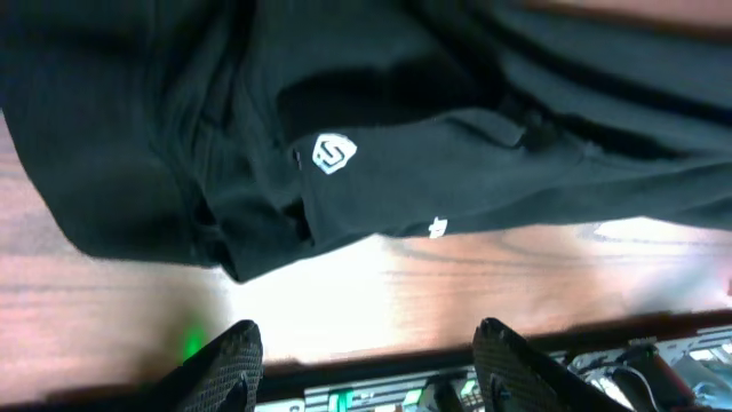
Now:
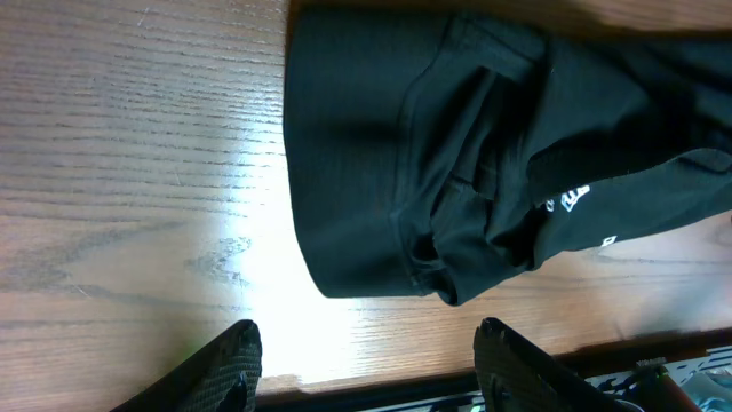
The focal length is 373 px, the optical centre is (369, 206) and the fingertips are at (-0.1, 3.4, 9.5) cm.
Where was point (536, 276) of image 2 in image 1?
[530, 252]
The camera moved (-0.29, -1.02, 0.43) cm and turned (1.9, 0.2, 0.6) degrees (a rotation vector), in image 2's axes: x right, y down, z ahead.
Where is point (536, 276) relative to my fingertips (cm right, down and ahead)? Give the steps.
In image 1: (530, 252)
Lens distortion: small
Without the rotation = (530, 252) rotated by (-1.9, -0.2, -0.6) degrees = (530, 263)
Shift in y = 263 - 276 = -13 px
Pixels from centre = 263 - 206 = 57 px
Depth = (focal length * move down - pixels from centre * move ahead) / shift = (373 * (-1.02) - 57 * 0.43) / (-13) = (-380.46 - 24.51) / (-13) = -404.97 / (-13) = 31.2 cm
Right of the camera = (x - centre x) * depth / focal length = (536 - 369) * 31.2 / 373 = 14.0 cm
Down from the camera = (y - centre y) * depth / focal length = (276 - 206) * 31.2 / 373 = 5.9 cm
From the fingertips = (right, down, depth) - fingertips = (14.0, 5.9, 31.2) - (-0.1, 3.4, 9.5) = (14.1, 2.5, 21.7) cm
If I closed now, would that point be between the fingertips? no
